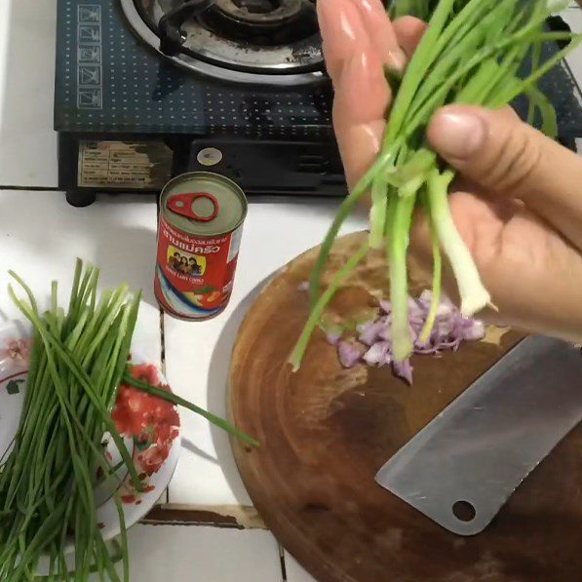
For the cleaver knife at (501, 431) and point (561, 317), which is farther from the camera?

cleaver knife at (501, 431)

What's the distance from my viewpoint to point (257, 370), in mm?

879

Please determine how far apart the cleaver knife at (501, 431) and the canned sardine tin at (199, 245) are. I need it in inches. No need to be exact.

9

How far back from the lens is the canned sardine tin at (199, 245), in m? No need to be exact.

0.85

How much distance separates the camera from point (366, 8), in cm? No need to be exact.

75

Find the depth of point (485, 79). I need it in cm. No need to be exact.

75

